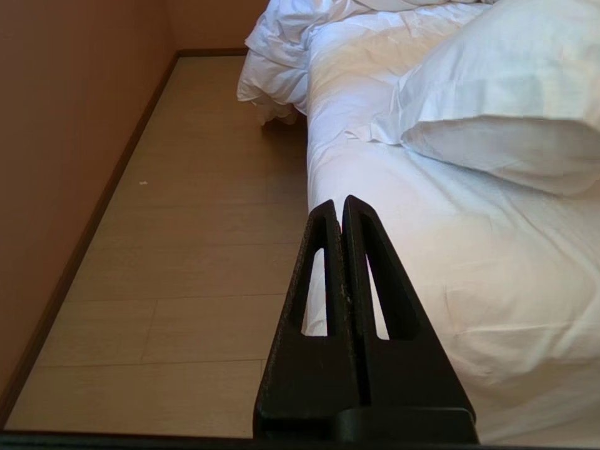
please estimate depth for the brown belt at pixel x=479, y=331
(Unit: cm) I don't see a brown belt.
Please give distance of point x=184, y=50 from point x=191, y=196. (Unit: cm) The straight-line distance between point x=184, y=50 and point x=191, y=196 is 137.9 centimetres.
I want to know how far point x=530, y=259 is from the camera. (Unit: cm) The scene depth at point x=530, y=259 is 46.6 centimetres.
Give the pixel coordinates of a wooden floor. x=184, y=249
